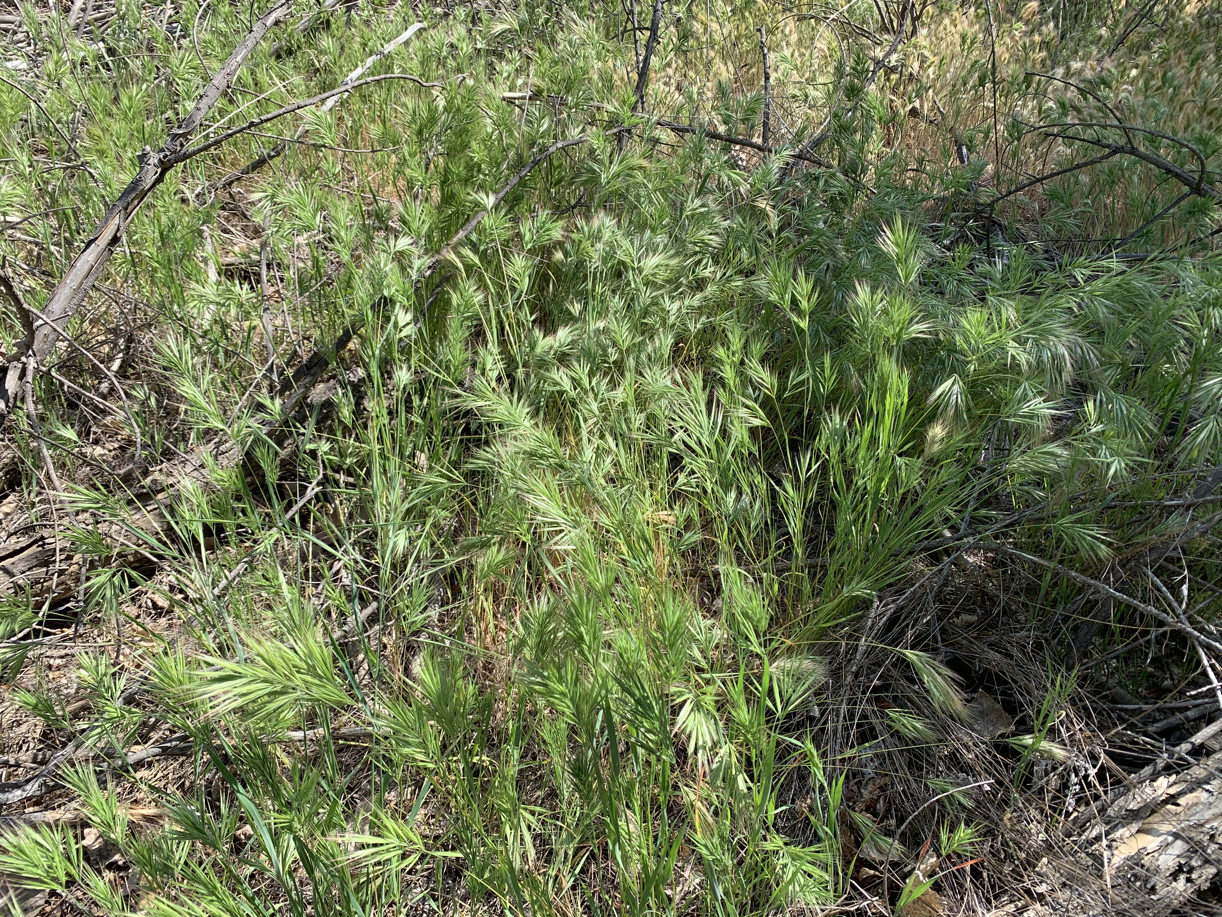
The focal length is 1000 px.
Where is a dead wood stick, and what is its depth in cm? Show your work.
Pixel: (287, 110)
Opposite edges: (165, 162), (441, 83)
Size in pixels = sqrt((441 - 165)^2 + (162 - 83)^2) = 287 px
Real size ≈ 42.0 cm
Distance from the camera = focal length * real size / size in pixels = 1000 * 42.0 / 287 = 146.3 cm
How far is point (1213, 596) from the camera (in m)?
1.254
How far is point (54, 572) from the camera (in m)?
1.461
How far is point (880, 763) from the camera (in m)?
1.279
